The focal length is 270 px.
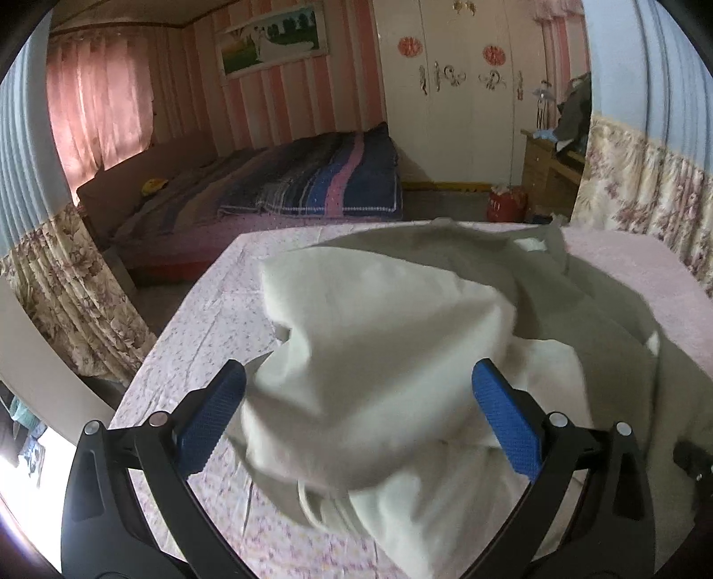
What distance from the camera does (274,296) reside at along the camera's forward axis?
0.10m

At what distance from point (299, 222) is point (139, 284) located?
156.5 cm

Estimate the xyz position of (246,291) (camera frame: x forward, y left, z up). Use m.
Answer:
(0.374, 0.158, -0.009)

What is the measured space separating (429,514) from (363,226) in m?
0.45

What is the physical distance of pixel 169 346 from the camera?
30.3 cm

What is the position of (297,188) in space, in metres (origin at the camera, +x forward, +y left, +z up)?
(1.289, 0.297, 0.480)

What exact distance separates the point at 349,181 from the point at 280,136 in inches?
84.29

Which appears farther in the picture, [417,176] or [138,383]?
[417,176]

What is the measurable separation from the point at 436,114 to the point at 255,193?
1.74m

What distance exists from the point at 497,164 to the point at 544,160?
0.88m

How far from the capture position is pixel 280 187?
1320mm

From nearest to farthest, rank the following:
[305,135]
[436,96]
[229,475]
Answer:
[229,475] → [436,96] → [305,135]

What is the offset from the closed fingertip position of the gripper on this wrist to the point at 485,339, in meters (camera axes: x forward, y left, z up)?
(0.005, -0.070, 0.006)

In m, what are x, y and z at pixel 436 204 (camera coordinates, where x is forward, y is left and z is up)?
(2.224, -0.675, 0.690)

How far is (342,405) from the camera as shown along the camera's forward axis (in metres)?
0.11

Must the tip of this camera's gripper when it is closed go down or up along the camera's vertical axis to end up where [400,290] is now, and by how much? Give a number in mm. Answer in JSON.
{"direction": "up", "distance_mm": 33}

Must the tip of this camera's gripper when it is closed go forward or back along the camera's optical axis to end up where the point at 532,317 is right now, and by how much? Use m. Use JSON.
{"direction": "forward", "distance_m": 0.083}

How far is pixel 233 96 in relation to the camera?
2.45m

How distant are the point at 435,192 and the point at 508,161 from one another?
2.675 feet

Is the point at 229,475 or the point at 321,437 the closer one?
the point at 321,437

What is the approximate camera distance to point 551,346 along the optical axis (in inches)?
6.96

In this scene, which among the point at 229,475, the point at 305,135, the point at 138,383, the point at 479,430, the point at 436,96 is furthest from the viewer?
the point at 305,135

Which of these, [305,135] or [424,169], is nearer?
[424,169]

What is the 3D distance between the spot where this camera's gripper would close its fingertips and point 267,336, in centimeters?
20.2

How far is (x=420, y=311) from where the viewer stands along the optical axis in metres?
0.12

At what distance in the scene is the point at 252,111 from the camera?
2578mm

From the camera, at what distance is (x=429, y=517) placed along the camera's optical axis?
105 millimetres
